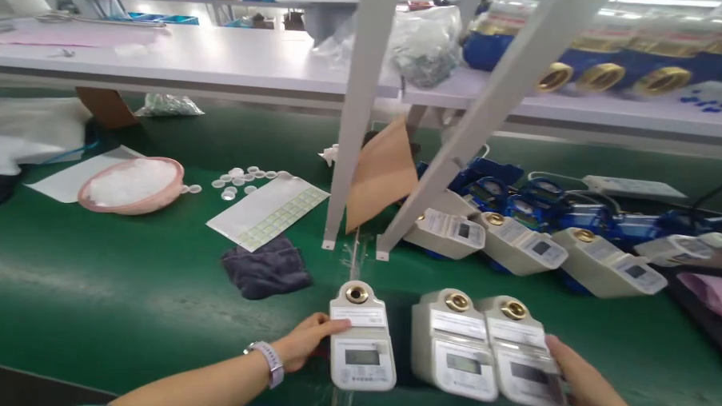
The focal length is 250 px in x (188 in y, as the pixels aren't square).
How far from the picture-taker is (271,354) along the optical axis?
1.092 ft

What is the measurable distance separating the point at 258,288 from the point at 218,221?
0.830 feet

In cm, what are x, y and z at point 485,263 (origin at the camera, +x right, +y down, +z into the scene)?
(28.0, 18.4, 65.8)

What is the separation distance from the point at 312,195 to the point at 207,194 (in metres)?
0.338

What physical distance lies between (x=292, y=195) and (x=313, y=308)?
37.7cm

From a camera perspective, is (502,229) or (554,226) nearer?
(502,229)

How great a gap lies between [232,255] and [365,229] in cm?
33.2

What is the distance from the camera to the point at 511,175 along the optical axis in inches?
32.40

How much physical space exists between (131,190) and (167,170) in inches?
4.20

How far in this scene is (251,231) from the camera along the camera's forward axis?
59.4 cm

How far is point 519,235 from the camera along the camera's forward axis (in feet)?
1.994

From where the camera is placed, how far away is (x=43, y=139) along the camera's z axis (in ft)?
1.931

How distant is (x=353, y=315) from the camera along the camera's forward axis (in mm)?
403

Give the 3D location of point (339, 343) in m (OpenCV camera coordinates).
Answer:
(-0.035, 0.269, 0.376)

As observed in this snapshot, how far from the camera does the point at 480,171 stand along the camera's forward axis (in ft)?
2.722

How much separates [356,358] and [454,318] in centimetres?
17.5

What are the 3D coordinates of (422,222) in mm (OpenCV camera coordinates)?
(126, 55, 577)

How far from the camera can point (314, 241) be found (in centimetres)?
62.6

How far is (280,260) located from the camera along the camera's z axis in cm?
55.1
